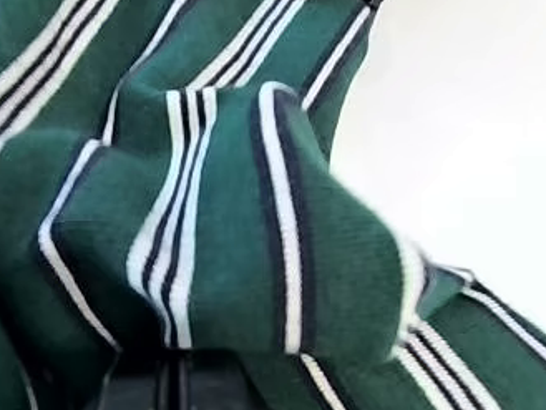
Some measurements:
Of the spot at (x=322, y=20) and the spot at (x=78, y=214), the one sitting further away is the spot at (x=322, y=20).
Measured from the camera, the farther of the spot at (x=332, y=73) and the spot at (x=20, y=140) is the spot at (x=332, y=73).
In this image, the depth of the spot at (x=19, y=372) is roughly 73 millimetres.
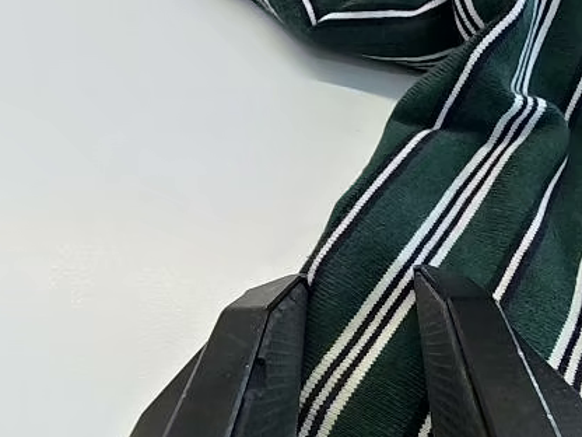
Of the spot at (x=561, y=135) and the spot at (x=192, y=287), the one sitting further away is the spot at (x=561, y=135).
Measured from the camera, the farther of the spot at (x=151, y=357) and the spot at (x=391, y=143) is the spot at (x=391, y=143).
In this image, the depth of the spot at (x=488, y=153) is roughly 120 millimetres.
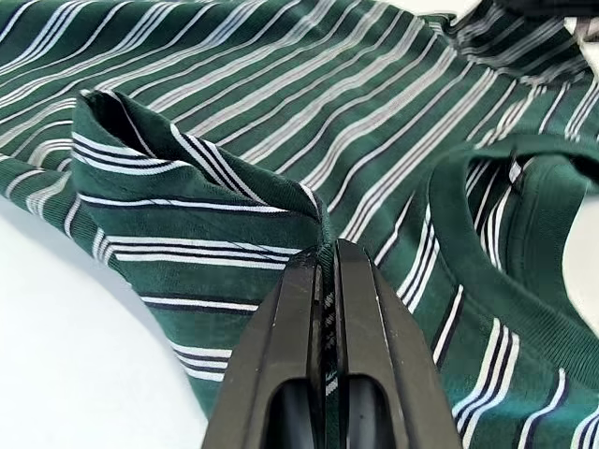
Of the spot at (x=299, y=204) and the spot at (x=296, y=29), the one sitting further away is the spot at (x=296, y=29).
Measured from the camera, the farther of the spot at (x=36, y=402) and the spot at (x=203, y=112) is the spot at (x=203, y=112).
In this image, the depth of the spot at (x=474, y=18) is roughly 276 millimetres.
